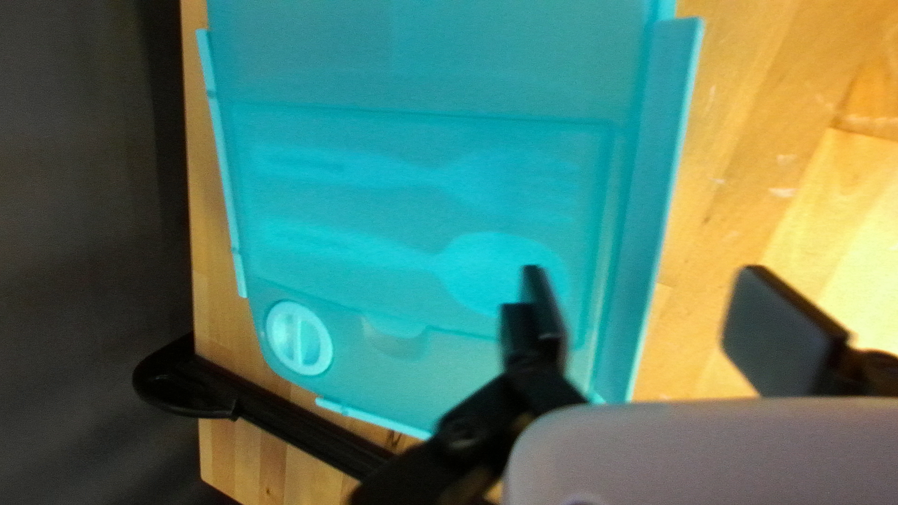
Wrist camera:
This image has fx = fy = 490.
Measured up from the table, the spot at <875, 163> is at 0 mm.
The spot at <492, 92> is 95 mm above the table.
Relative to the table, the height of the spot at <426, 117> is 94 mm.
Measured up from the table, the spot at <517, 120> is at 94 mm.
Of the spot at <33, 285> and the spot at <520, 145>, the spot at <520, 145> is higher.
